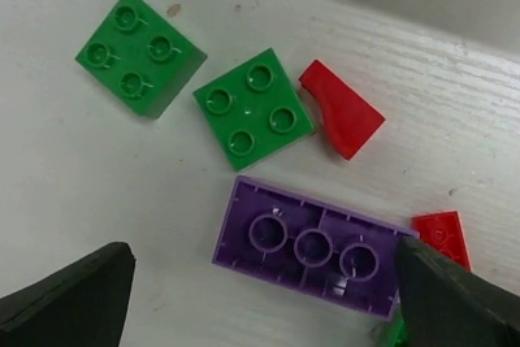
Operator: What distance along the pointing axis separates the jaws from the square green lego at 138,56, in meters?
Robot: 0.067
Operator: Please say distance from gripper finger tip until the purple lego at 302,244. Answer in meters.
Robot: 0.030
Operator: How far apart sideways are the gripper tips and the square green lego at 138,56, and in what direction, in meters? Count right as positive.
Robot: -0.044
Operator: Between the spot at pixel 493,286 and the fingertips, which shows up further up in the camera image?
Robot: the fingertips
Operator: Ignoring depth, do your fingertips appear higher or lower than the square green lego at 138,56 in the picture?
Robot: lower
